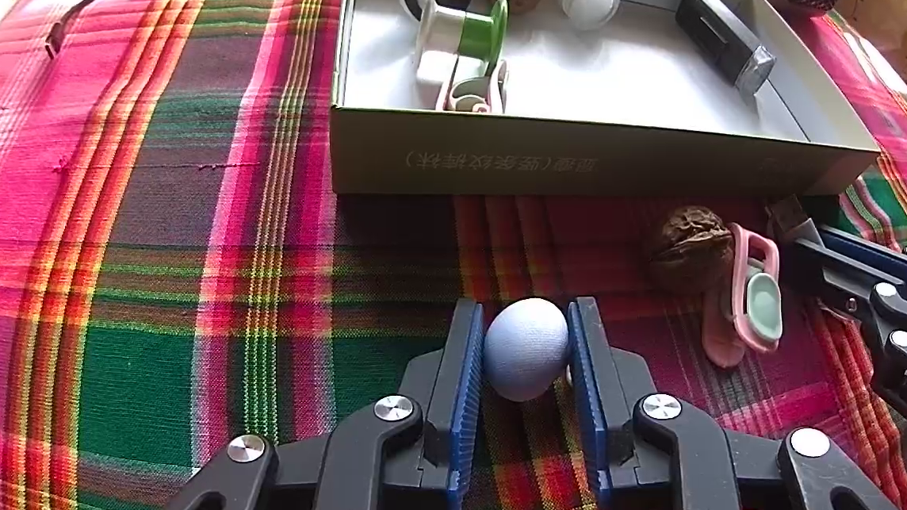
Along the camera's depth axis, the green spool relative to the pale blue egg-shaped ball is farther.
Considering only the image's vertical axis, the way the pale blue egg-shaped ball lies from the green cardboard box at pixel (603,159) is down.
Sliding the pale blue egg-shaped ball over to the green spool would move it in the image in this vertical direction: up.
